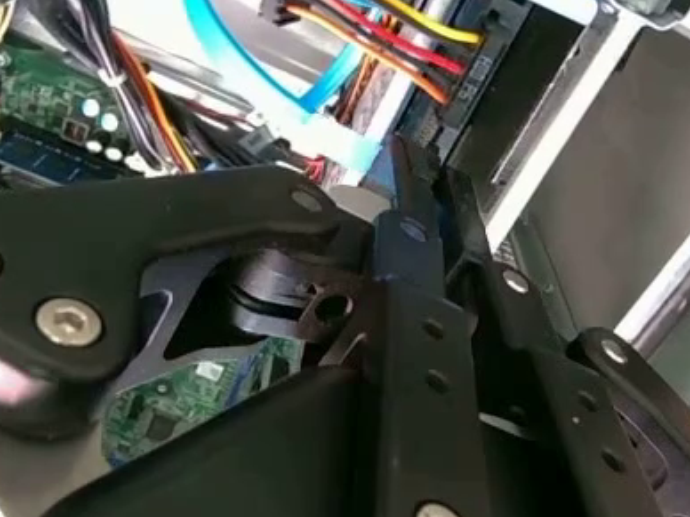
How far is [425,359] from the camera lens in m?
0.086

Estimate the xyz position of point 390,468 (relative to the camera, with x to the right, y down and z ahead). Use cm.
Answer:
(0.4, 2.0, 6.9)

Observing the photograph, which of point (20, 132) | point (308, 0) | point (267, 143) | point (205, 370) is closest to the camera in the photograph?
point (308, 0)

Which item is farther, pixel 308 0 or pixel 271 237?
pixel 308 0

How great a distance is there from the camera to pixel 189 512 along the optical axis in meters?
0.065

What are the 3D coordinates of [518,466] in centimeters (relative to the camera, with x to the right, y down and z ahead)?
(2.1, 2.6, 8.7)

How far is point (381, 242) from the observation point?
0.114 m

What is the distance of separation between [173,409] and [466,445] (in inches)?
13.82

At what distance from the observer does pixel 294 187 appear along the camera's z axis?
0.115 metres

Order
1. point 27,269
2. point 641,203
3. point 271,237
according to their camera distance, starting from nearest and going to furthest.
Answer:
point 27,269
point 271,237
point 641,203

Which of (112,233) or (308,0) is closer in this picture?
(112,233)

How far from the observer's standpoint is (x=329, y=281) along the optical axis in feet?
0.366

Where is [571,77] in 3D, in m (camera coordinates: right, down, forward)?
(0.053, -0.042, 0.161)

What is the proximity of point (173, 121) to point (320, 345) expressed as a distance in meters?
0.172

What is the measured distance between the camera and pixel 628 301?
219 millimetres

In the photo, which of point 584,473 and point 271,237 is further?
point 271,237

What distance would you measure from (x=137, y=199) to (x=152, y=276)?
0.012 metres

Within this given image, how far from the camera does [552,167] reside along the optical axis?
0.322 m

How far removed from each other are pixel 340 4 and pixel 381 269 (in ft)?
0.240

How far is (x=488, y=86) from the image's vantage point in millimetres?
162

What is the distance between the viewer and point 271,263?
106 mm

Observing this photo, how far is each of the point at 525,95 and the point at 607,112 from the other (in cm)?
14.0

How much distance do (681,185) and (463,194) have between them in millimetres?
101
